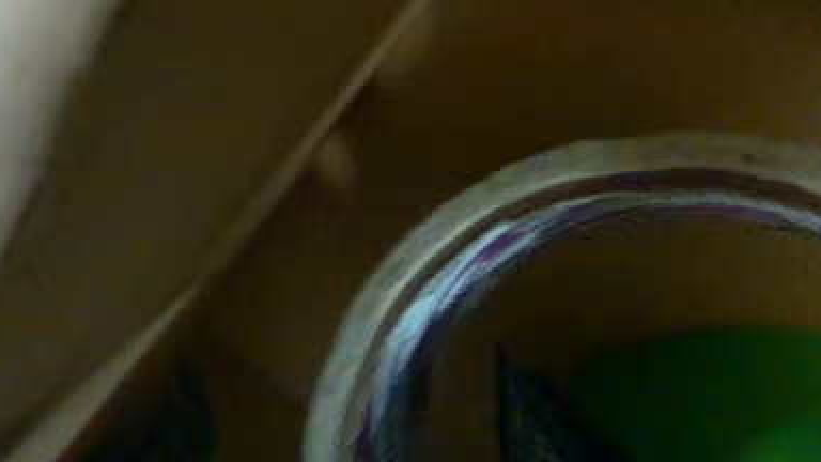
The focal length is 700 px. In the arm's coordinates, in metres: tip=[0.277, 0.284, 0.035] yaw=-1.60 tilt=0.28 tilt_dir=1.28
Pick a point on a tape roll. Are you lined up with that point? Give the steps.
Tape roll: at (535, 191)
Spot straight below the gripper: (420, 243)
Error right in the image ≈ 0.021 m
Error up in the image ≈ 0.015 m
Image right, in the arm's axes = (cos(yaw), sin(yaw)) = (cos(-1.60), sin(-1.60)) = (-0.029, -1.000)
Image up, in the arm's axes = (-sin(yaw), cos(yaw)) = (1.000, -0.029)
Move = error right × image right + error up × image up = 0.021 × (-0.029, -1.000) + 0.015 × (1.000, -0.029) = (0.014, -0.021) m
Goal = tip + move = (0.277, 0.284) + (0.014, -0.021) = (0.291, 0.263) m
Distance to move = √(0.014² + (-0.021)²) = 0.025 m
Lined up (within 0.02 m)? 0.025 ≥ 0.02, so no
